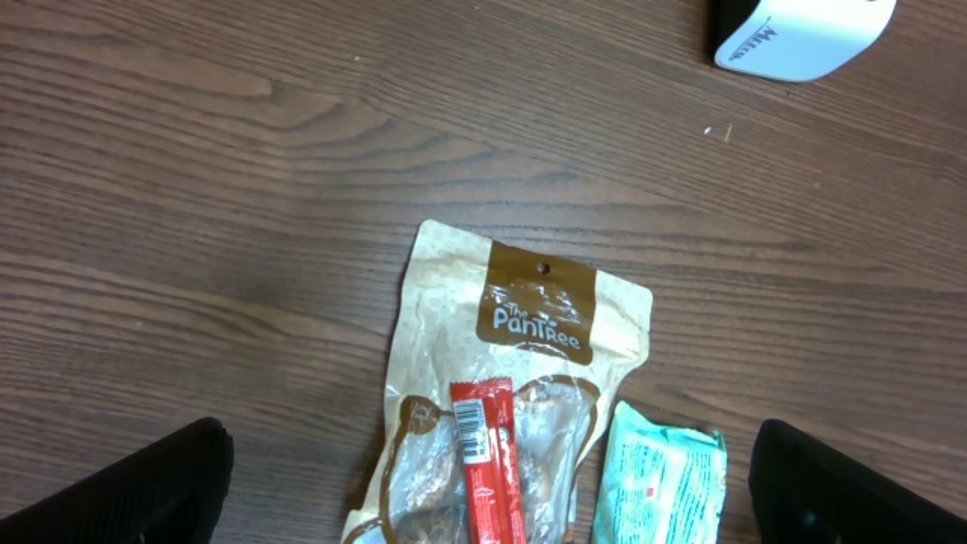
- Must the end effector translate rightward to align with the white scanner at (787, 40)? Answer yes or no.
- yes
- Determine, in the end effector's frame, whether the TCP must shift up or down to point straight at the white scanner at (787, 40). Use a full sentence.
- In gripper coordinates, pointing straight at the white scanner at (787, 40) requires the gripper to move up.
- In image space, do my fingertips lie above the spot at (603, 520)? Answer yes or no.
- Yes.
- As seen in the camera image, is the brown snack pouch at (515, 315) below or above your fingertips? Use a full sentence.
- The brown snack pouch at (515, 315) appears above the fingertips in the camera image.
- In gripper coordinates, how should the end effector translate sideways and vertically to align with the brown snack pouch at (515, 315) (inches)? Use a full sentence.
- Aligning the claw with the brown snack pouch at (515, 315) in the tool frame takes 0.7 inches to the right and 2.7 inches down.
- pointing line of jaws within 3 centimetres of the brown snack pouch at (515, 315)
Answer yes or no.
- no
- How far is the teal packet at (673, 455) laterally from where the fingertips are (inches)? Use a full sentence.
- Measured sideways from the fingers, the position of the teal packet at (673, 455) is 1.3 inches to the right.
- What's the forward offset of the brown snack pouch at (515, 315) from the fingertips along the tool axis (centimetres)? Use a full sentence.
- Ignoring sideways offset, the brown snack pouch at (515, 315) is ahead of the fingertips along the gripper's axis by 16.4 centimetres.
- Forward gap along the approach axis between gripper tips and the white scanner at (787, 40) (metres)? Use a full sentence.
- To be level with the white scanner at (787, 40), the gripper must still advance 0.265 metres.
